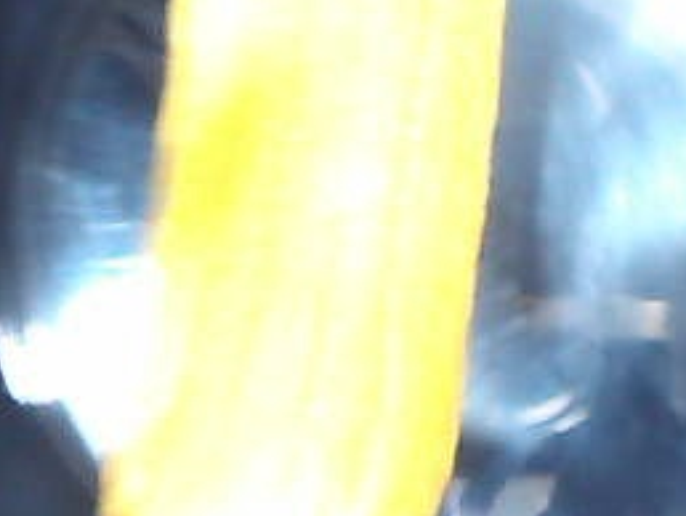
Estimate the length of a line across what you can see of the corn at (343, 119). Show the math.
Real size ≈ 4.8 cm
Edge pixels: (163, 96), (493, 138)
Size in the image = sqrt((493 - 163)^2 + (138 - 96)^2) = 333 px
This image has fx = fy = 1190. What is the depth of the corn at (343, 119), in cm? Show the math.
Distance = focal length * real size / size in the image = 1190 * 4.8 / 333 = 17.2 cm
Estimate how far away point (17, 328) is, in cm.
22.2
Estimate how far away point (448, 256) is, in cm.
16.8
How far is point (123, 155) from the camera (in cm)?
22.2
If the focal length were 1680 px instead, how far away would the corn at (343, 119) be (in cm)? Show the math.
Distance = focal length * real size / size in the image = 1680 * 4.8 / 333 = 24.2 cm
